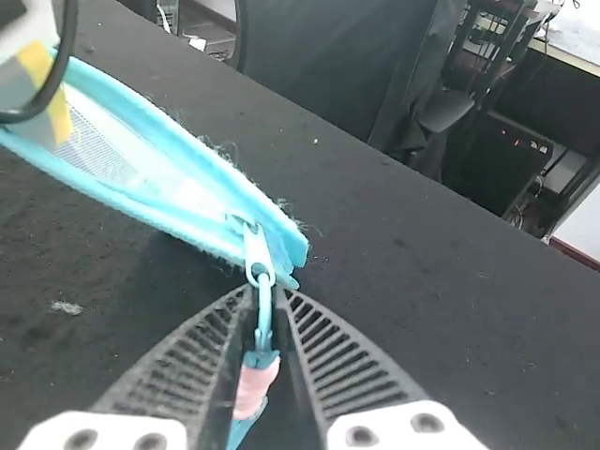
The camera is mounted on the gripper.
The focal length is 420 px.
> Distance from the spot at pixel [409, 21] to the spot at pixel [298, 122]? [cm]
27.4 cm
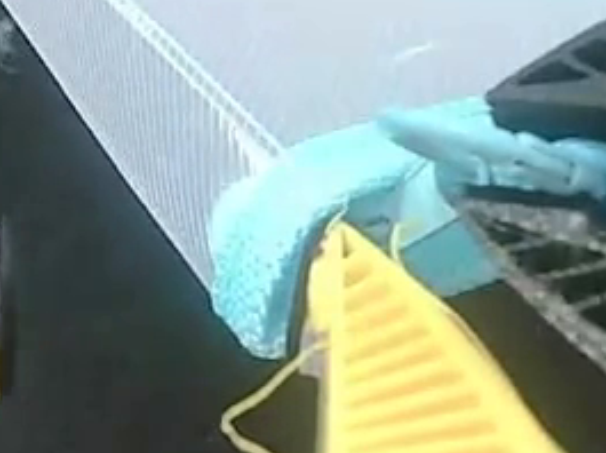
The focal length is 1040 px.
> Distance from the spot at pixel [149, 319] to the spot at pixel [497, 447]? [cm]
14.0 cm
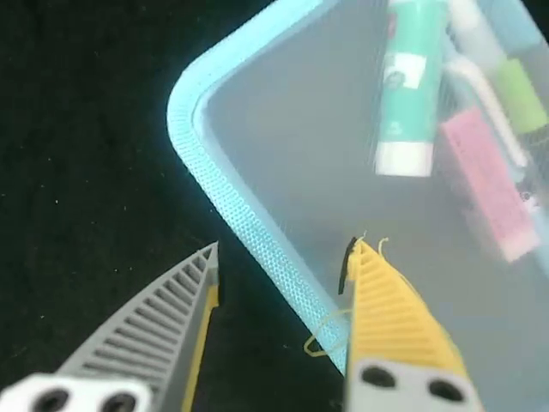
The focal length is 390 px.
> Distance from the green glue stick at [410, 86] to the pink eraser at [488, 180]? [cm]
5.0 cm
